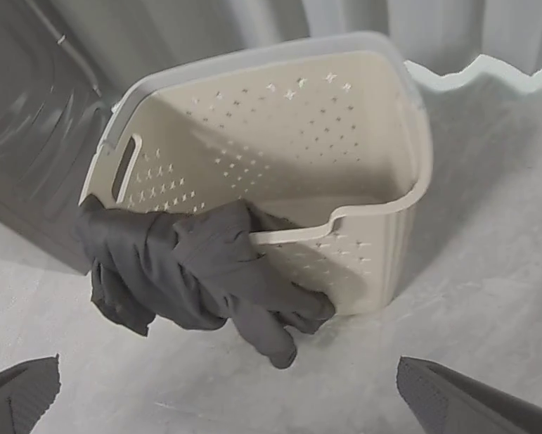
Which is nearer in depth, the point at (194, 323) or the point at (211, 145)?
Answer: Of the point at (194, 323) and the point at (211, 145), nearest the camera position is the point at (194, 323).
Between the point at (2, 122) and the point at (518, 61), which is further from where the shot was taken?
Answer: Between the point at (518, 61) and the point at (2, 122), the greater distance from the camera belongs to the point at (518, 61).
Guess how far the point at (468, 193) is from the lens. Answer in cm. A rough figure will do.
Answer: The distance from the camera to the point at (468, 193) is 65 cm.
